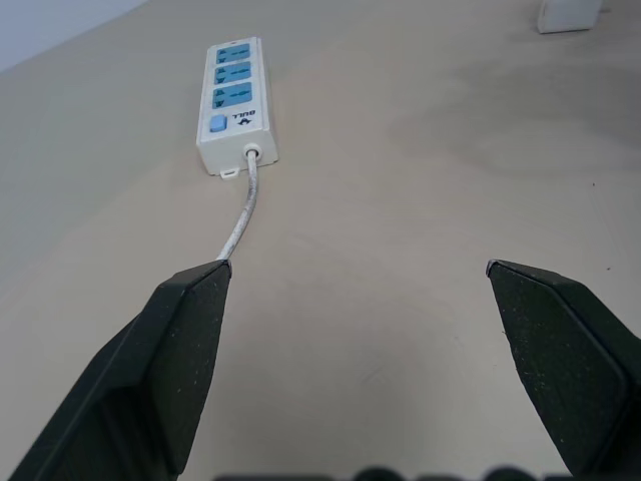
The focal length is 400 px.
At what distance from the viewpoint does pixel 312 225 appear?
26.6cm

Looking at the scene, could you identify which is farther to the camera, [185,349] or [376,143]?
[376,143]

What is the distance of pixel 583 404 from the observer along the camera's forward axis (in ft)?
0.22

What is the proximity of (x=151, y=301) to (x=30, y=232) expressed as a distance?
0.31m

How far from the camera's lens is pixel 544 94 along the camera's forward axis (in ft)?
1.04

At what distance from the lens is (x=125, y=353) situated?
0.06 meters

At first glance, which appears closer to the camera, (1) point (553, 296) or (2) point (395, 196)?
(1) point (553, 296)

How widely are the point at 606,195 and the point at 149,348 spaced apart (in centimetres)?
28.1

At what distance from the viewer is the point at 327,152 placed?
1.022ft

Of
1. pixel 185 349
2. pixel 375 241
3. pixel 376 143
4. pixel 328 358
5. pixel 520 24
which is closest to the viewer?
pixel 185 349

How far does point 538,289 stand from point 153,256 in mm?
250

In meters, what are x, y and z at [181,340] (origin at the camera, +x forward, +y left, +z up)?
(0.070, 0.025, -0.018)

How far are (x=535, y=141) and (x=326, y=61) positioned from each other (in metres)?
0.22

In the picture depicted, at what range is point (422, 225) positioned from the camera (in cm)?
25.2

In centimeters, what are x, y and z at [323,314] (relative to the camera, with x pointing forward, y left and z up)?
(22.3, -0.1, -4.1)

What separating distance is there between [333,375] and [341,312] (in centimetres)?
3.7

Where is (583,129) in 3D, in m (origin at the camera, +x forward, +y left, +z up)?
(0.286, -0.192, 0.082)

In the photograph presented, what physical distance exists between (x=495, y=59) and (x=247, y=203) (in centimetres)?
26.5

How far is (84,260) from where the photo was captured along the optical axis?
0.28m

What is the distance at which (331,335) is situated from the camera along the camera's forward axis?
0.703ft

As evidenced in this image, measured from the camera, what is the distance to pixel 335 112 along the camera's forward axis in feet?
1.13

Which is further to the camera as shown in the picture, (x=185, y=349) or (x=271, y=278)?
(x=271, y=278)

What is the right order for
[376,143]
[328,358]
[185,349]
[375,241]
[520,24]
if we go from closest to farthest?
[185,349], [328,358], [375,241], [376,143], [520,24]
